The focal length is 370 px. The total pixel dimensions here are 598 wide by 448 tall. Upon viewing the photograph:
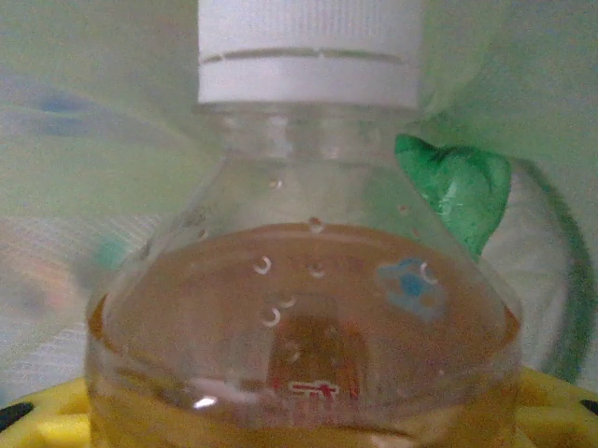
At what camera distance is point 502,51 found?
18.2 cm

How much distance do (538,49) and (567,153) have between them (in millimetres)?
54

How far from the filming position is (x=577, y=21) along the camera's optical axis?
0.565 feet

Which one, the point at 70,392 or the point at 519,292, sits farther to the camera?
the point at 519,292

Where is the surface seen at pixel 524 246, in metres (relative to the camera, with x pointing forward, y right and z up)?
(0.195, 0.121, -0.012)

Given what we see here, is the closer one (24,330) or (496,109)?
(496,109)

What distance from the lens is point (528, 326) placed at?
202 millimetres

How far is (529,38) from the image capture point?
0.18m

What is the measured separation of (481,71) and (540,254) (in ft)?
0.33

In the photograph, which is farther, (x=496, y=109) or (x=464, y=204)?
(x=496, y=109)

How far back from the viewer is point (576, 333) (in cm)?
19.6

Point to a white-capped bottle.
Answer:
(304, 308)

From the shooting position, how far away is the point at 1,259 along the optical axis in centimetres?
24.4

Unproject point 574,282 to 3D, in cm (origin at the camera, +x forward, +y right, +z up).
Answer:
(19.2, 14.6, -3.1)

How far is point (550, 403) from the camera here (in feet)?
0.20

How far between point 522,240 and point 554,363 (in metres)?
0.07

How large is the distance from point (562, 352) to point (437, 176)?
127 millimetres

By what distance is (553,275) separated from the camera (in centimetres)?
19.4
